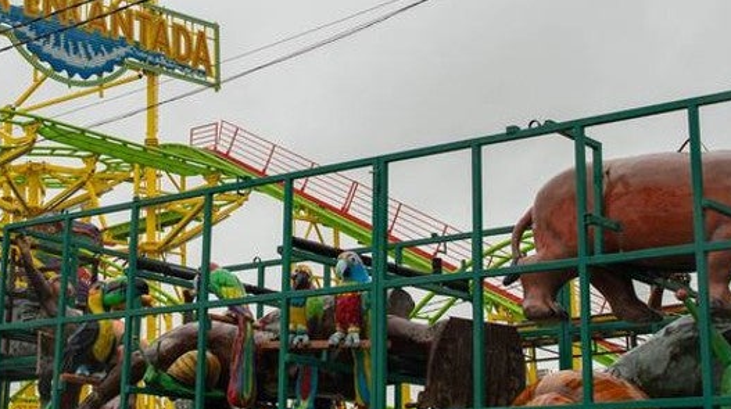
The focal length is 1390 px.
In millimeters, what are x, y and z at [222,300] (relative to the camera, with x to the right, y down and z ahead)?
(-991, 666, 9596)

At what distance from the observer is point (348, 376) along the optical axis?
1006 cm

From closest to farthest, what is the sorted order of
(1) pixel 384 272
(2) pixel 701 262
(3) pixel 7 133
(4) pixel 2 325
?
(2) pixel 701 262 < (1) pixel 384 272 < (4) pixel 2 325 < (3) pixel 7 133

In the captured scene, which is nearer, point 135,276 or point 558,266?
point 558,266

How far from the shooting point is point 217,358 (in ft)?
34.0

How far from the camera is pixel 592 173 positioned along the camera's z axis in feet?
28.3

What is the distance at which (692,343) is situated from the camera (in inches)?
335

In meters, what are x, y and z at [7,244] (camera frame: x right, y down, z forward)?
(-2.96, 0.33, 11.25)

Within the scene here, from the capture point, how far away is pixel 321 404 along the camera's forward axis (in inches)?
409

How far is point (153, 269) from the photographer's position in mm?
11467

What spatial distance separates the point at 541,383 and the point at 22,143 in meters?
26.2

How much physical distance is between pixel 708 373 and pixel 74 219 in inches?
207

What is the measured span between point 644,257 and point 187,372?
3.93 metres

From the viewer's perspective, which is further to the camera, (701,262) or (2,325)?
(2,325)

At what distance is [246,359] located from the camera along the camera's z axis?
33.2ft

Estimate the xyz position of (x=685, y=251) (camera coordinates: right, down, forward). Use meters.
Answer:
(1.73, 0.26, 7.84)

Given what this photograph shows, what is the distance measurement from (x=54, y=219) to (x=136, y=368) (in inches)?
55.6

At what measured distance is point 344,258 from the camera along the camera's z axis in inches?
395

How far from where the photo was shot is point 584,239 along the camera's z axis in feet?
27.1

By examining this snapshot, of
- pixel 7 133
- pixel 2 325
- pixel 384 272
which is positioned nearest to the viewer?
pixel 384 272

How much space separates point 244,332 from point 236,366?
264mm

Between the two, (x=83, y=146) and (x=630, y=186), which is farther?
(x=83, y=146)

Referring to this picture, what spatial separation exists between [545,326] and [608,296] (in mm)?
504
